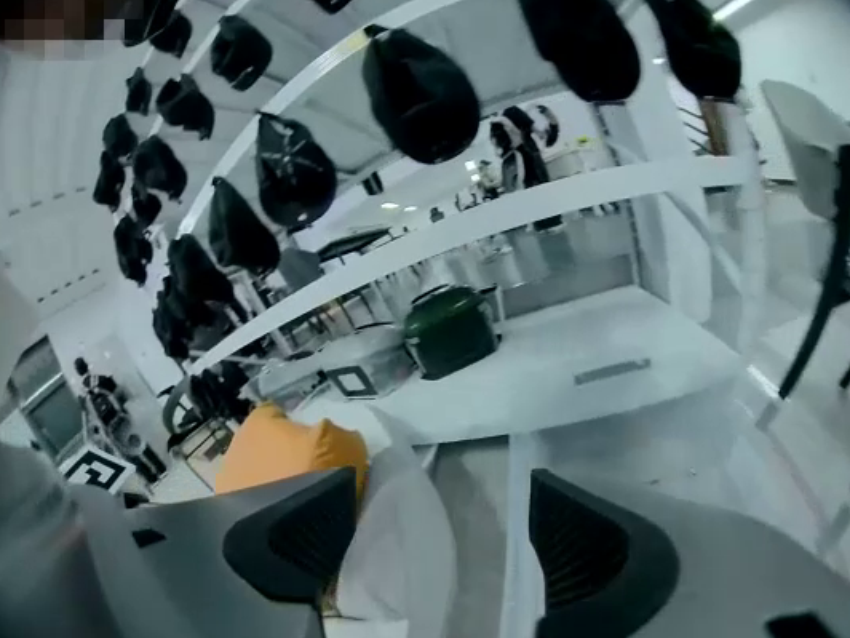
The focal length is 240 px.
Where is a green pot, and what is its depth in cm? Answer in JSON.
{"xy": [449, 330], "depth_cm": 76.1}
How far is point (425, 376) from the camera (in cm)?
84.4
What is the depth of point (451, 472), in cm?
67.7
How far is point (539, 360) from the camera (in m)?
0.680
